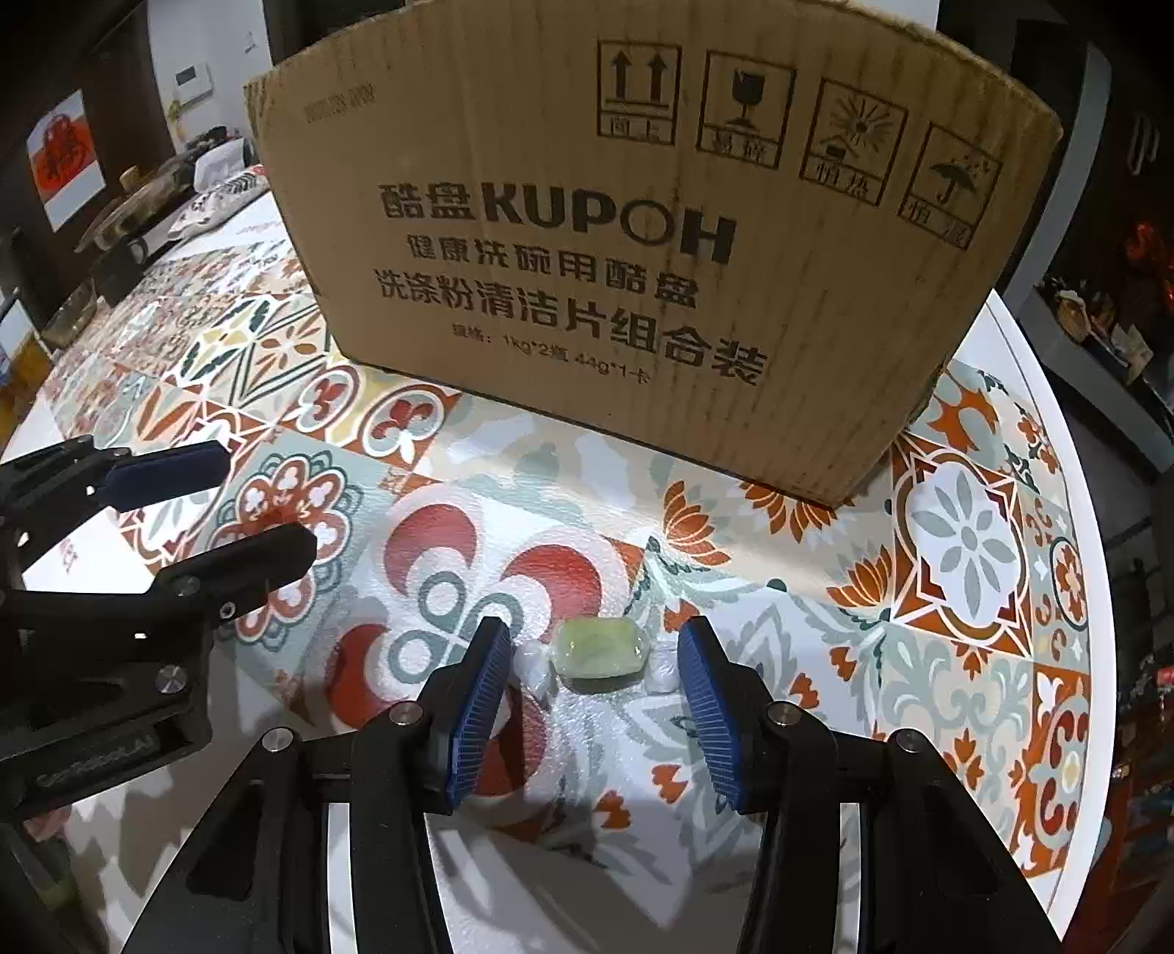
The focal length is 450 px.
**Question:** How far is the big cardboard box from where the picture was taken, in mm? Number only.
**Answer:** 96

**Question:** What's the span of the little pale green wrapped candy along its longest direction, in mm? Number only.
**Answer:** 27

